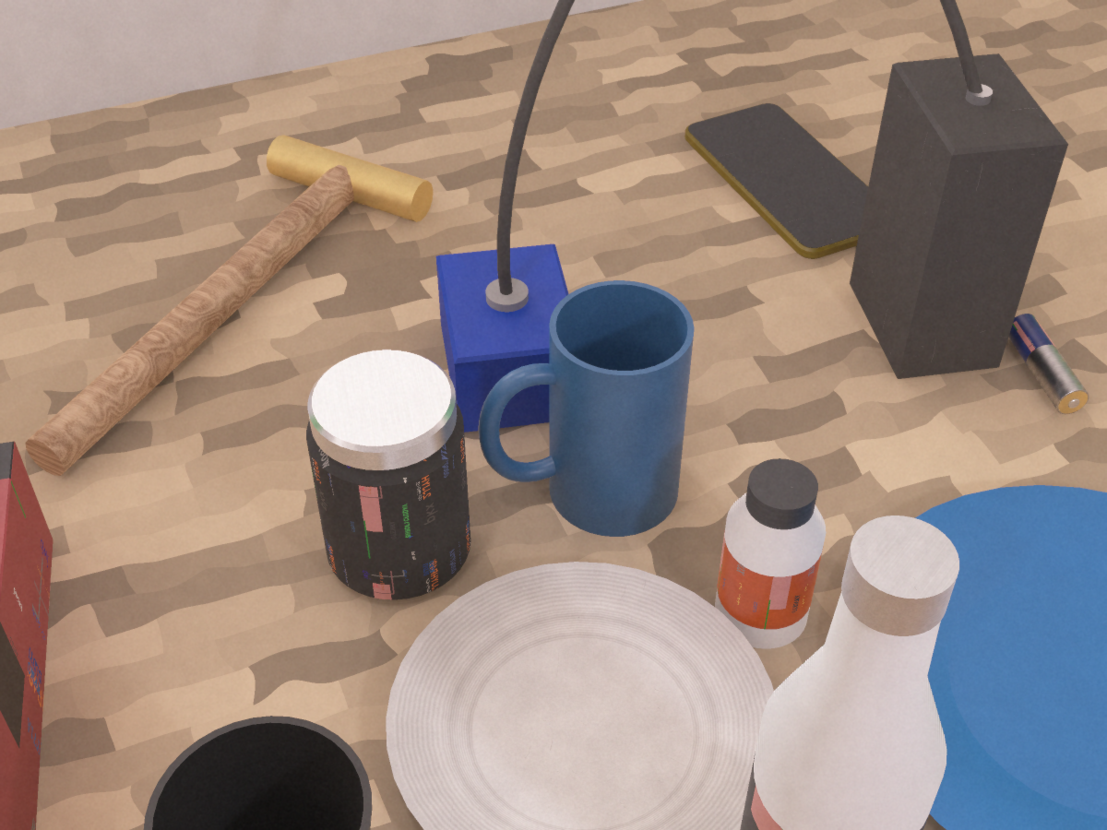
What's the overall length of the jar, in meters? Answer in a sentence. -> The actual length of the jar is close to 0.118 m.
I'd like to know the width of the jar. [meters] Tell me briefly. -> The estimated width of the jar is 0.069 m.
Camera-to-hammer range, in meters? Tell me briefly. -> The hammer is at a depth of 0.795 m.
